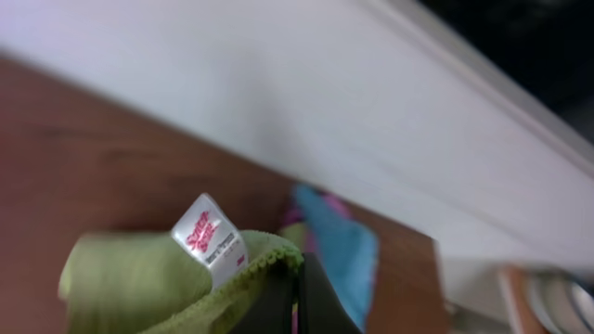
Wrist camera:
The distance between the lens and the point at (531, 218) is 72.0 centimeters.
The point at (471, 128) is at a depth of 51.7 centimeters.
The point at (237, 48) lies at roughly 44.8 centimeters from the camera.
